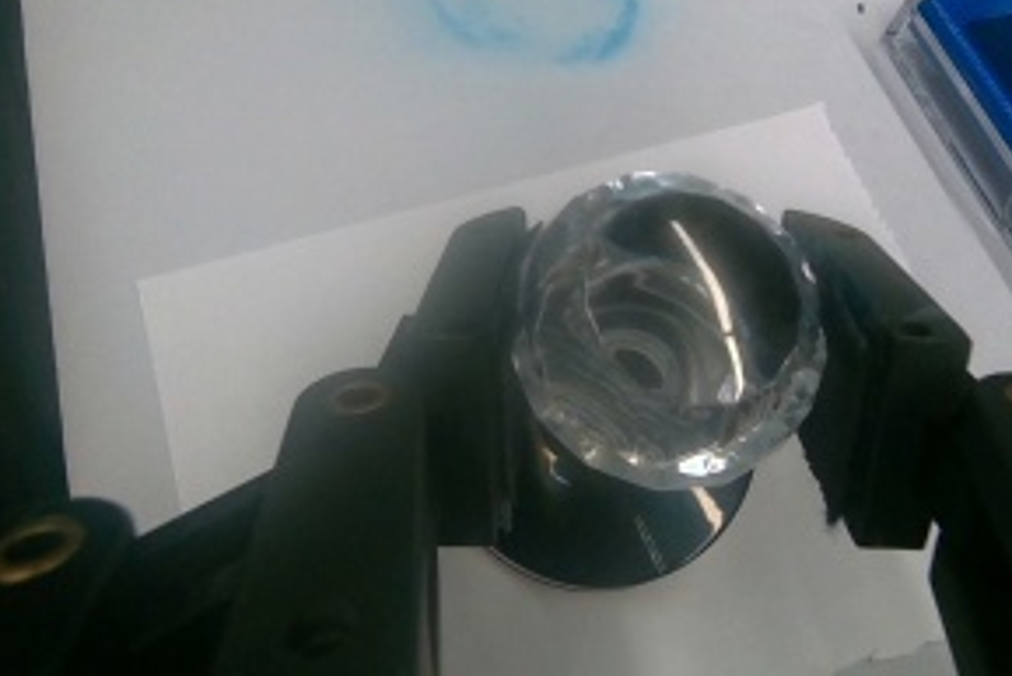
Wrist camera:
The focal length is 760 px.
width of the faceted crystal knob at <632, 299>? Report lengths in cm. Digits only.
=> 3.4
